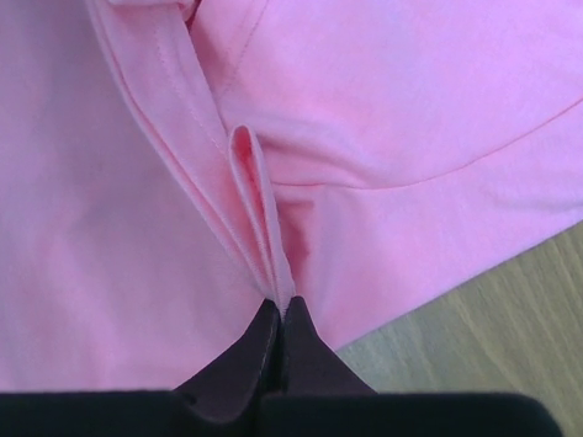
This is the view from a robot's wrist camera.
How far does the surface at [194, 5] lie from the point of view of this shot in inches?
Around 8.2 inches
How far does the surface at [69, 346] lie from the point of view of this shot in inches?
Around 8.2 inches
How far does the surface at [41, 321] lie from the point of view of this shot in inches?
Around 8.2 inches
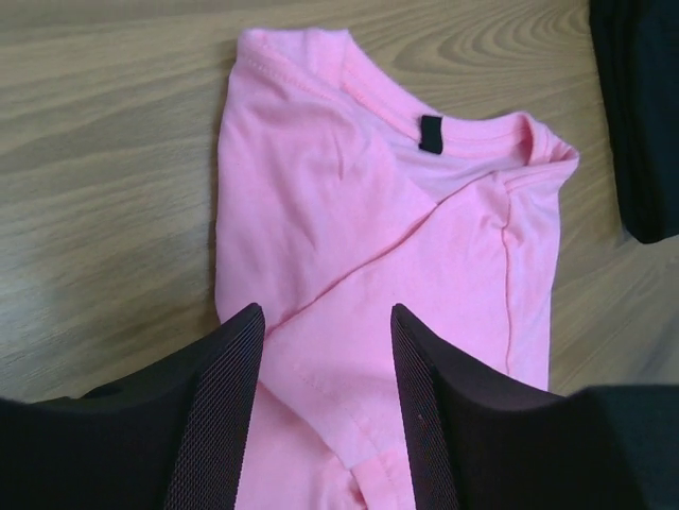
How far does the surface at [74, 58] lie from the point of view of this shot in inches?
Around 6.0 inches
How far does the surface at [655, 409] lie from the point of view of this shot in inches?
Around 1.3 inches
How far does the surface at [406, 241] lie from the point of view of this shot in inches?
Around 8.9 inches
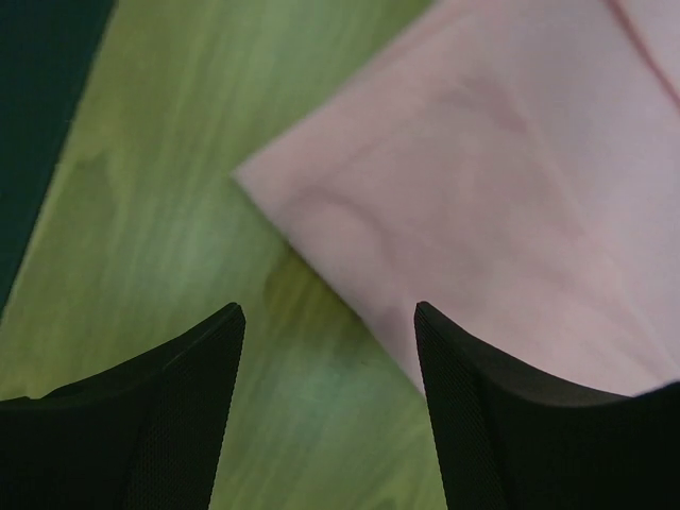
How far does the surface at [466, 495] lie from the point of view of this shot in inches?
Around 3.5 inches
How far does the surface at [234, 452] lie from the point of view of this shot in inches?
Around 7.4 inches
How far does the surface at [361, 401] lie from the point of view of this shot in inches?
Around 7.2 inches
